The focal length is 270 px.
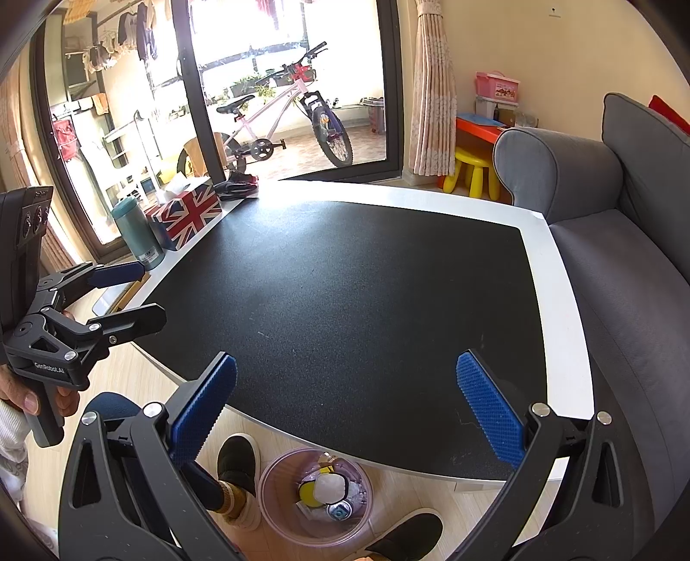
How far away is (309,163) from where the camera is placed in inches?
63.44

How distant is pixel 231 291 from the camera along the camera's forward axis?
1.281 ft

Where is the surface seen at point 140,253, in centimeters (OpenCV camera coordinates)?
(-42.5, -5.5, 43.1)

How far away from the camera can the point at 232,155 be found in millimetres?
1488

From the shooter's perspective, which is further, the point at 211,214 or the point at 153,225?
the point at 211,214

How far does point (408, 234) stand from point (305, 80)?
1531 mm

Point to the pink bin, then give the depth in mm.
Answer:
(317,496), 463 mm

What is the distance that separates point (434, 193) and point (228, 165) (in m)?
1.445

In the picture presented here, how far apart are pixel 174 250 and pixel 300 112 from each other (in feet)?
4.741

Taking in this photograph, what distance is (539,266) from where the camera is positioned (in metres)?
0.362

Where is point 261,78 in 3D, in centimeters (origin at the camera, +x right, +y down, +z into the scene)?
(-52.2, -126.4, 125.8)

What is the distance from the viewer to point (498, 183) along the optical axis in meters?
1.281

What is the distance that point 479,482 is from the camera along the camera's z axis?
0.176 metres

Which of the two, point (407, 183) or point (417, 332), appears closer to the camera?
point (417, 332)

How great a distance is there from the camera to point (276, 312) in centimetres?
35.3

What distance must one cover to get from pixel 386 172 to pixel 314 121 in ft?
1.938

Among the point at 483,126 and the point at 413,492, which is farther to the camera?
the point at 483,126

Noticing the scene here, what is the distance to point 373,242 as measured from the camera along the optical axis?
0.442m
